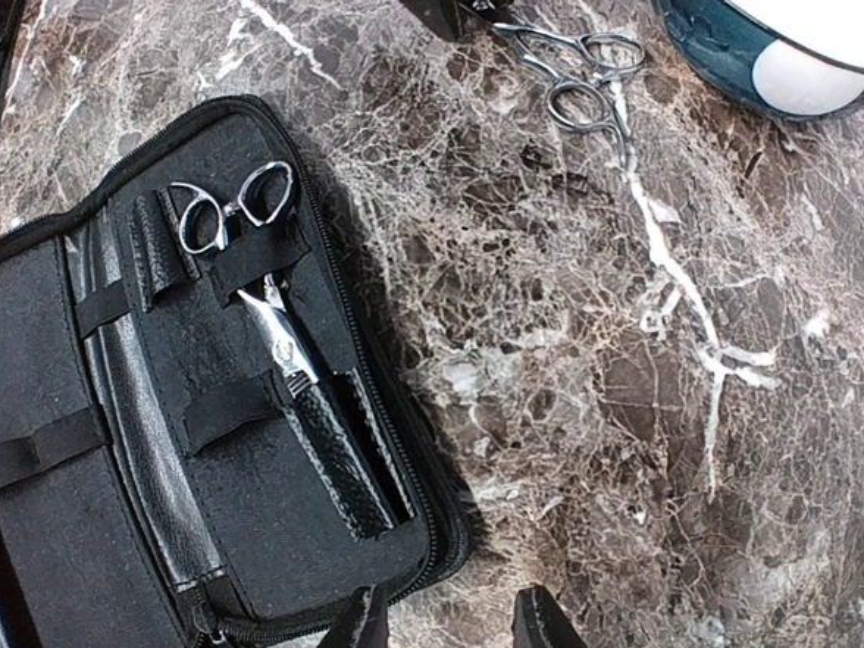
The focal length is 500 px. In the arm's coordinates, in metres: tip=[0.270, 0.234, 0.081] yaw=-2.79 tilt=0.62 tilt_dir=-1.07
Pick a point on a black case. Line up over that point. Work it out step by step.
Black case: pixel (174, 532)
Going straight down, the gripper lands at: (472, 546)
Gap right in the image ≈ -0.114 m
Gap up in the image ≈ -0.004 m
Image right, in the arm's axes = (cos(yaw), sin(yaw)) = (cos(-2.79), sin(-2.79)) = (-0.939, -0.344)
Image up, in the arm's axes = (-sin(yaw), cos(yaw)) = (0.344, -0.939)
Move = gap right × image right + gap up × image up = -0.114 × (-0.939, -0.344) + (-0.004) × (0.344, -0.939) = (0.106, 0.043) m
Target = tip + move = (0.270, 0.234) + (0.106, 0.043) = (0.376, 0.277) m
Distance to move = √(0.106² + 0.043²) = 0.114 m
Lined up before moving (within 0.02 m)? 0.114 ≥ 0.02, so no
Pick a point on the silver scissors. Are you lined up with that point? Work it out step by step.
Silver scissors: pixel (510, 28)
Going straight down, the gripper lands at: (472, 546)
Gap right in the image ≈ 0.021 m
Gap up in the image ≈ 0.208 m
Image right, in the arm's axes = (cos(yaw), sin(yaw)) = (cos(-2.79), sin(-2.79)) = (-0.939, -0.344)
Image up, in the arm's axes = (-sin(yaw), cos(yaw)) = (0.344, -0.939)
Move = gap right × image right + gap up × image up = 0.021 × (-0.939, -0.344) + 0.208 × (0.344, -0.939) = (0.052, -0.203) m
Target = tip + move = (0.270, 0.234) + (0.052, -0.203) = (0.322, 0.031) m
Distance to move = √(0.052² + (-0.203)²) = 0.210 m
Lined up (within 0.02 m)? 0.210 ≥ 0.02, so no
